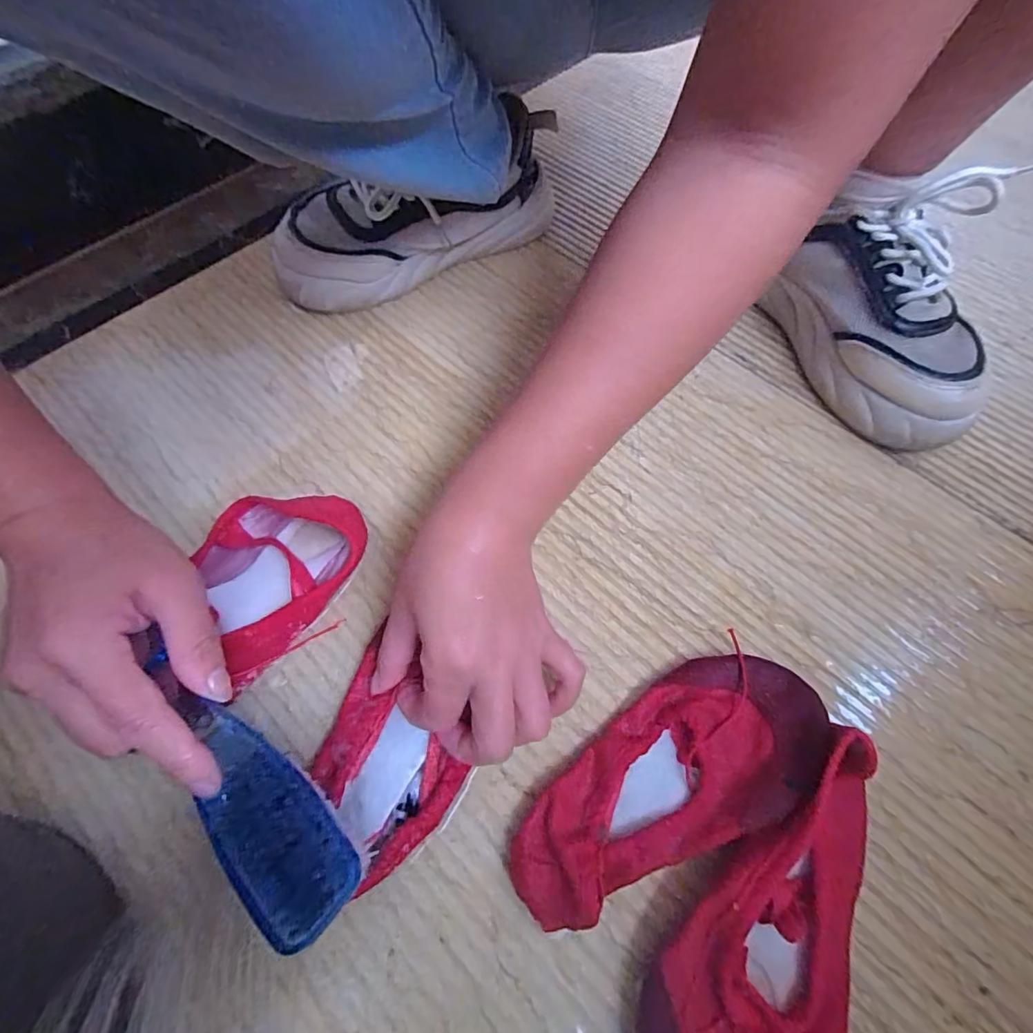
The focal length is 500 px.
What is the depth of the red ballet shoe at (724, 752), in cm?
25.4
